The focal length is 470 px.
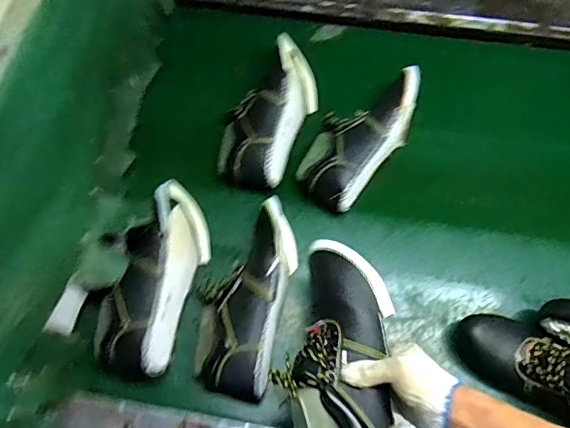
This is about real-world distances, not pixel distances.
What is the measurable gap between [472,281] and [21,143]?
691mm

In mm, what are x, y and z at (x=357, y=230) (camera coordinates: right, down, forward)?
(125, 29, 810)

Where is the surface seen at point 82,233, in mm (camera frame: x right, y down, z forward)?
(-297, 28, 686)

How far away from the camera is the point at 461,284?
77.2 cm

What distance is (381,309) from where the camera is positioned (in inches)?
23.41

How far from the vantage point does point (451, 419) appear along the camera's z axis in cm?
50.0

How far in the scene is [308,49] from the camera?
959 millimetres

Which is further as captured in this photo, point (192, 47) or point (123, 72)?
point (192, 47)

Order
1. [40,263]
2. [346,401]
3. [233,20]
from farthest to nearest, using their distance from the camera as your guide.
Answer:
[233,20]
[40,263]
[346,401]

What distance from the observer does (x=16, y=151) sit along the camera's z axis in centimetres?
57.0

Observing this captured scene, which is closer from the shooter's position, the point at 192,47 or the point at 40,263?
the point at 40,263

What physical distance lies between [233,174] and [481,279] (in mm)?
448

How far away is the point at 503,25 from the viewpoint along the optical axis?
91.0 centimetres

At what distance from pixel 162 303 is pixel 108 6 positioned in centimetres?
49.1

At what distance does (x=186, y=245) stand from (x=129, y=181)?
316 millimetres

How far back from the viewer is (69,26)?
0.668 meters

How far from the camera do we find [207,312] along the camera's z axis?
2.326 feet

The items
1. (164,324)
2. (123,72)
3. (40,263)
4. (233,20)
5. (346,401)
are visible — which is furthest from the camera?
(233,20)

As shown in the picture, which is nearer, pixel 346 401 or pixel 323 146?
pixel 346 401

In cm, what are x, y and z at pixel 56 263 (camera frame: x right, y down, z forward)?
(-31.8, 6.9, 65.2)

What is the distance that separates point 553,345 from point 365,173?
0.378 metres

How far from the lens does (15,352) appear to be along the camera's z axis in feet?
1.973

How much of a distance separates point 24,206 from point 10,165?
2.21 inches
